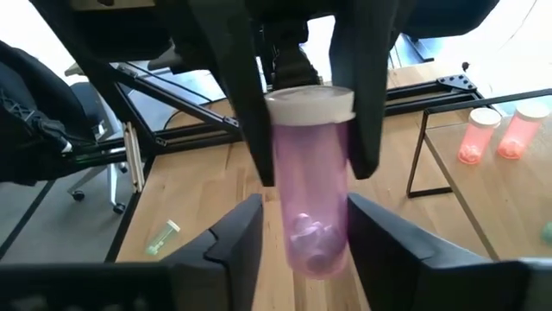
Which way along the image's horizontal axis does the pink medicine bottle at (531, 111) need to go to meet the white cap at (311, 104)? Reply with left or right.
Left
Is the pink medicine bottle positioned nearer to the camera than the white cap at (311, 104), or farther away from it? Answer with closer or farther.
Farther
